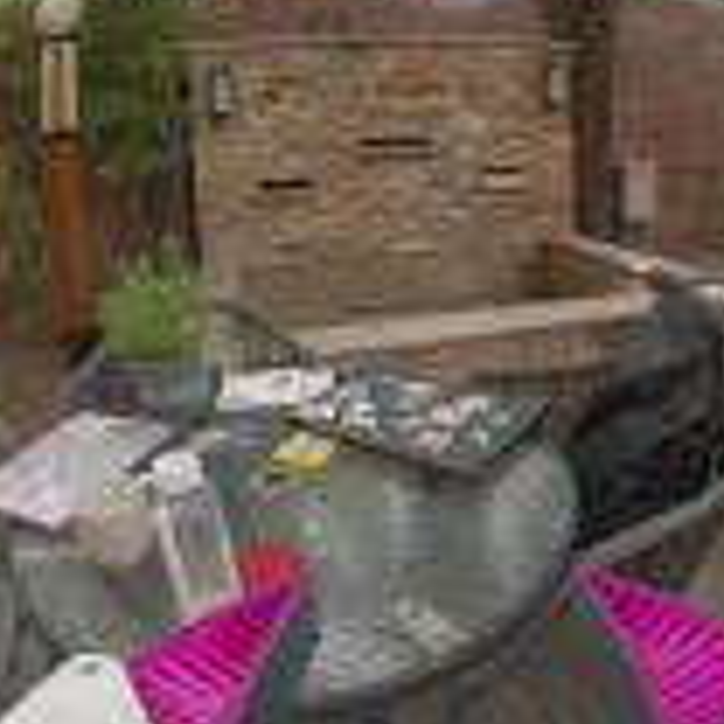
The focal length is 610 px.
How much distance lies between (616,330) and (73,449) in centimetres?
215.3

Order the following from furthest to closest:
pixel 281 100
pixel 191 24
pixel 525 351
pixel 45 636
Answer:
pixel 281 100 → pixel 191 24 → pixel 525 351 → pixel 45 636

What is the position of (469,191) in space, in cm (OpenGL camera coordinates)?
(67.9, 109.9, -377.1)

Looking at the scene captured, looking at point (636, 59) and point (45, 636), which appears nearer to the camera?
point (45, 636)

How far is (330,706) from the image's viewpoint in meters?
0.46

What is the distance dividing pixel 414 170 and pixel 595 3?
1.70 m

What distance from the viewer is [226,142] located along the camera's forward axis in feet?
11.22

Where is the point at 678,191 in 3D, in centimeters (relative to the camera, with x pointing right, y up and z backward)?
(248.4, 135.5, -422.4)

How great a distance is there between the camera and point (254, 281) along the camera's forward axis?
3.68 meters

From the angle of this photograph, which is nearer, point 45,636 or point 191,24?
point 45,636

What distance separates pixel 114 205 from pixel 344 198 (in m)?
1.42

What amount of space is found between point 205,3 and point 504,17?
1977 mm

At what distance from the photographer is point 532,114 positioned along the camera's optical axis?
3.68 metres

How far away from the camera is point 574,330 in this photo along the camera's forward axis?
235.4 centimetres

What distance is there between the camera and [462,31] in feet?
11.61

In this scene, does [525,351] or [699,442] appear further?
[525,351]

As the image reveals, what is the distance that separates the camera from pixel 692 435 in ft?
2.53

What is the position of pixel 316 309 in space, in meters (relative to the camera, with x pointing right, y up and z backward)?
(-0.288, 0.323, -3.795)

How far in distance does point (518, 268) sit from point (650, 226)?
4.258ft

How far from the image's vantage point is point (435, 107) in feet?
11.68

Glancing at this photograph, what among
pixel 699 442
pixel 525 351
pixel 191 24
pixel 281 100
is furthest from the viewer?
pixel 281 100

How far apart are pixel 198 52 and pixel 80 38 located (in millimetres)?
795

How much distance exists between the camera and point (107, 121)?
2.75m
